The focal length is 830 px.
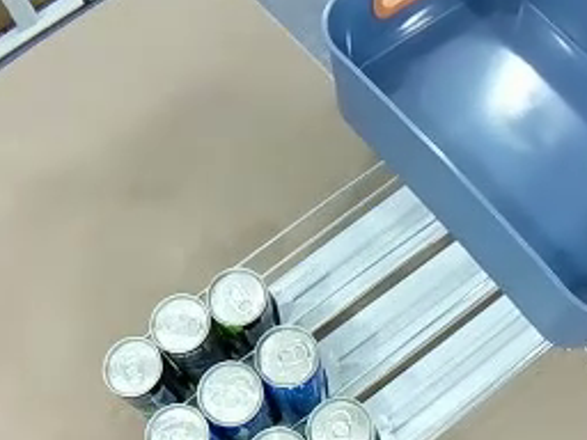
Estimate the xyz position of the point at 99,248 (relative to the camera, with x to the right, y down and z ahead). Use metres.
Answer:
(-0.206, 0.028, 0.860)

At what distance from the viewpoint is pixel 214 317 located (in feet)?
2.245

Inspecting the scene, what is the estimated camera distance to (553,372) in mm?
748

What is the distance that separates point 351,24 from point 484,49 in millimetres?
120

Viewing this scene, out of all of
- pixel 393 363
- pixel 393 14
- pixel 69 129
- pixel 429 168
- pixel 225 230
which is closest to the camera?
pixel 429 168

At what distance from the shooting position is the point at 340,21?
0.565m

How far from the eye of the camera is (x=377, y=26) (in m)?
0.597

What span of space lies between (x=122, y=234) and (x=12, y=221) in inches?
5.36

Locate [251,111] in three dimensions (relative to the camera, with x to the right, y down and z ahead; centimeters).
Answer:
(-4.7, -12.1, 91.3)

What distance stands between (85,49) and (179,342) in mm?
469

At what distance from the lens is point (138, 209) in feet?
2.869

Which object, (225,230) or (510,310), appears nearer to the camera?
(510,310)

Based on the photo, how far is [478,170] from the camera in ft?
1.930

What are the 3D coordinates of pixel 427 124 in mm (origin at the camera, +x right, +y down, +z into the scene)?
(99, -72, 608)

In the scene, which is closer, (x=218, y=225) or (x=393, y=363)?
(x=393, y=363)

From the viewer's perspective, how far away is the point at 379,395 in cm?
75.4

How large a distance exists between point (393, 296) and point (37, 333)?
36.7 centimetres

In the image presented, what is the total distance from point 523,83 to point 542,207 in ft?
0.343

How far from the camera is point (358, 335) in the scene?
780 millimetres

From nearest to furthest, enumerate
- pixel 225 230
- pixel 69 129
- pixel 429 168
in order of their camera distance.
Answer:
pixel 429 168 → pixel 225 230 → pixel 69 129

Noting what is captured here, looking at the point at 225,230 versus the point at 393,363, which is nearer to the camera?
the point at 393,363

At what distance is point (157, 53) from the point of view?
96.3cm

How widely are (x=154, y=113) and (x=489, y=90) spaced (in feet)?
1.436
